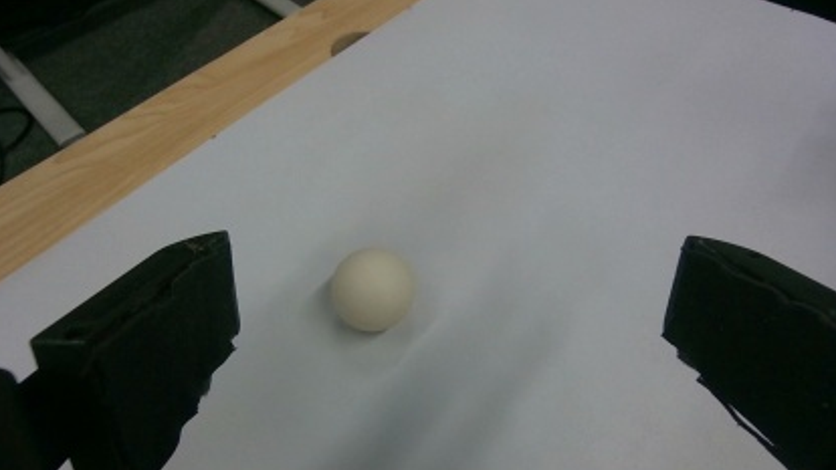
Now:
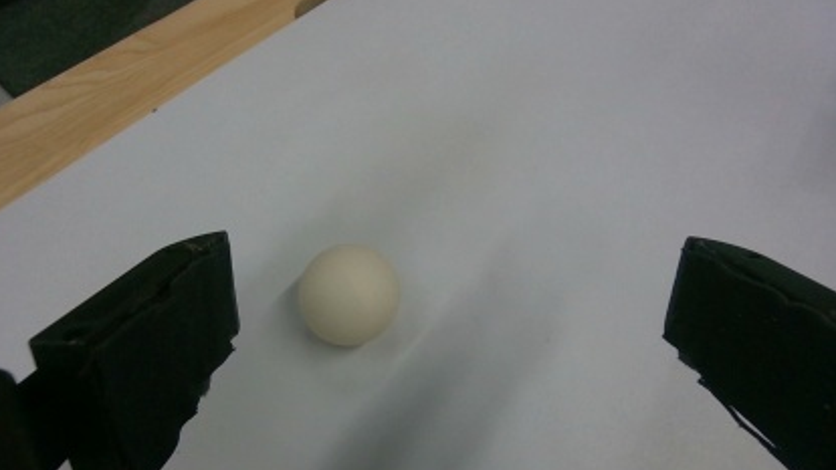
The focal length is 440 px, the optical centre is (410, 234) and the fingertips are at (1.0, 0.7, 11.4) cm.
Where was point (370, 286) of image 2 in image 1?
[389, 282]
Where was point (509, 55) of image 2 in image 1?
[521, 86]
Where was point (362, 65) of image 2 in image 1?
[389, 96]
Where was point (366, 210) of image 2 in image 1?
[389, 222]
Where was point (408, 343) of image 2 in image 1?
[422, 336]
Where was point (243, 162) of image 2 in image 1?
[285, 181]
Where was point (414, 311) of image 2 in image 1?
[429, 307]
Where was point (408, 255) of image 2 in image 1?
[425, 260]
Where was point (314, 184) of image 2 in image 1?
[345, 200]
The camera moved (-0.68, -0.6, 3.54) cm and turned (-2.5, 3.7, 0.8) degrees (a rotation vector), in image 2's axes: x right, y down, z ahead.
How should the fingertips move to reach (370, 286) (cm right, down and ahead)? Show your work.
In image 1: (389, 282)
Lens distortion: small
Without the rotation = (389, 282) rotated by (2.5, -3.7, -0.8) degrees = (361, 263)
Parallax in y = 263 − 286 = -23 px
Pixels from centre = 263 − 234 = 29 px
Depth = (focal length × move down − pixels from centre × move ahead) / parallax = (440 × (-0.6) − 29 × 3.54) / (-23) = (-264 − 102.66) / (-23) = -366.66 / (-23) = 15.9 cm
Right of the camera = (x − centre x) × depth / focal length = (370 − 410) × 15.9 / 440 = -1.4 cm
Down from the camera = (y − centre y) × depth / focal length = (286 − 234) × 15.9 / 440 = 1.9 cm
Offset = (right, down, depth) − fingertips = (-1.4, 1.9, 15.9) − (1.0, 0.7, 11.4) = (-2.4, 1.2, 4.5) cm
Between the fingers? no
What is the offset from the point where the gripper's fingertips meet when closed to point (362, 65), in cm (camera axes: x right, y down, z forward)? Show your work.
In image 1: (389, 96)
Lens distortion: small, but the point shifts too little to triangulate reliably
Depth ≈ 27.4 cm
Right of the camera = (x − centre x) × depth / focal length = (362 − 410) × 27.4 / 440 = -3.0 cm
Down from the camera = (y − centre y) × depth / focal length = (65 − 234) × 27.4 / 440 = -10.5 cm
Offset = (right, down, depth) − fingertips = (-3.0, -10.5, 27.4) − (1.0, 0.7, 11.4) = (-4.0, -11.2, 16.0) cm
Between the fingers? no
